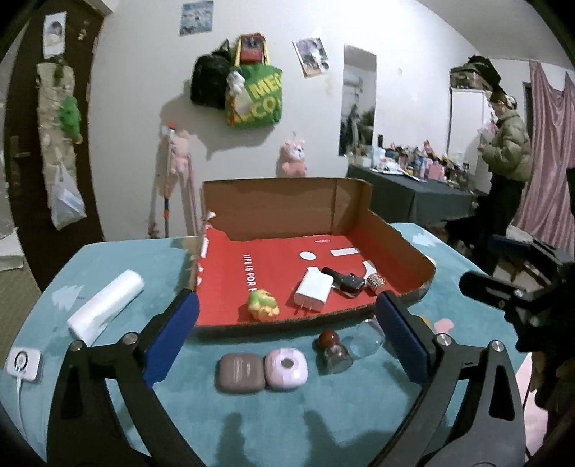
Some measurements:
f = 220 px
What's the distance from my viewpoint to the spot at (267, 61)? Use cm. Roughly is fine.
99 cm or so.
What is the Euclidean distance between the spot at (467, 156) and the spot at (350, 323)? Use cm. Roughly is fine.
Roughly 228 cm.
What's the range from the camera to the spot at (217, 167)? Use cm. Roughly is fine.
Close to 130 cm.
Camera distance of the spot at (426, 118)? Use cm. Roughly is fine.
154 cm.
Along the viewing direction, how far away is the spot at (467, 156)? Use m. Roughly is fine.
Maybe 1.54 m.
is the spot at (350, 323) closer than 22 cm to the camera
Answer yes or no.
No.
